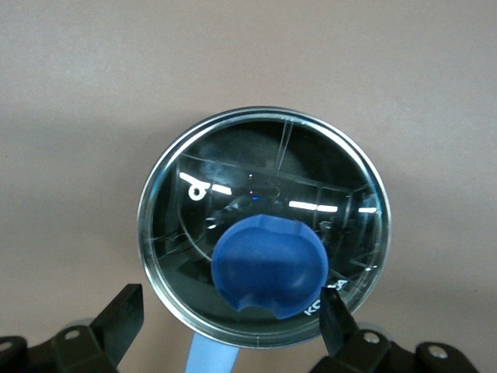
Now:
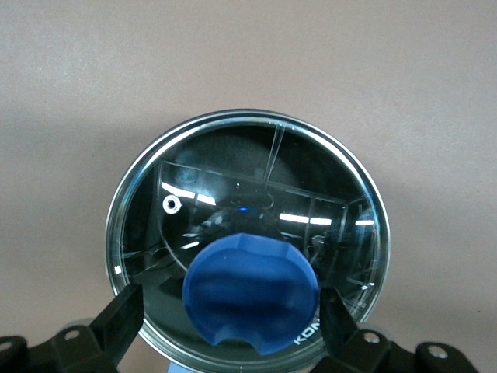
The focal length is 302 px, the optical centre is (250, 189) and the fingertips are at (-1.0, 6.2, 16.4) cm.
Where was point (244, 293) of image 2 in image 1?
[263, 266]
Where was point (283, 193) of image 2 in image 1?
[293, 182]
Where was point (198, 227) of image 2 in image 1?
[217, 213]
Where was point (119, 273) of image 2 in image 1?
[149, 255]
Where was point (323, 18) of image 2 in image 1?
[328, 19]
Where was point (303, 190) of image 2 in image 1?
[310, 180]
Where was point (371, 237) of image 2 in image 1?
[374, 221]
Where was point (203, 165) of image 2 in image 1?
[219, 158]
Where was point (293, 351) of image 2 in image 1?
[305, 323]
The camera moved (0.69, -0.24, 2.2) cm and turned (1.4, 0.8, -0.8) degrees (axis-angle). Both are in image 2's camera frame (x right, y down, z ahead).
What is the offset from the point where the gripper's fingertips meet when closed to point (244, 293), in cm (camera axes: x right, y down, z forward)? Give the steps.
Same point in image 1: (263, 266)
Lens distortion: small
With the camera's turn undone = (263, 266) rotated by (-1.4, -0.8, 0.8) degrees = (258, 274)
Disparity in y = 274 - 293 = -19 px
Pixels from centre = 274 - 189 = 85 px
Depth = (focal length * move down - pixels from centre * move ahead) / disparity = (302 * (-0.24) - 85 * 2.2) / (-19) = (-72.48 - 187) / (-19) = -259.48 / (-19) = 13.7 cm
Right of the camera = (x - centre x) * depth / focal length = (244 - 250) * 13.7 / 302 = -0.3 cm
Down from the camera = (y - centre y) * depth / focal length = (293 - 189) * 13.7 / 302 = 4.7 cm
From the fingertips = (right, down, depth) - fingertips = (-0.3, 4.7, 13.7) - (-1.0, 6.2, 16.4) = (0.7, -1.5, -2.7) cm
Is that point where the fingertips would close? maybe
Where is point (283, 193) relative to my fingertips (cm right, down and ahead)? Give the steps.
Same point in image 1: (293, 182)
Lens distortion: small
With the camera's turn undone = (293, 182) rotated by (-1.4, -0.8, 0.8) degrees = (289, 190)
Disparity in x = 289 - 283 = 6 px, too small to triangulate
Depth ≈ 21.1 cm
Right of the camera = (x - centre x) * depth / focal length = (283 - 250) * 21.1 / 302 = 2.3 cm
Down from the camera = (y - centre y) * depth / focal length = (193 - 189) * 21.1 / 302 = 0.3 cm
From the fingertips = (right, down, depth) - fingertips = (2.3, 0.3, 21.1) - (-1.0, 6.2, 16.4) = (3.3, -5.9, 4.7) cm
Is that point where the fingertips would close? no
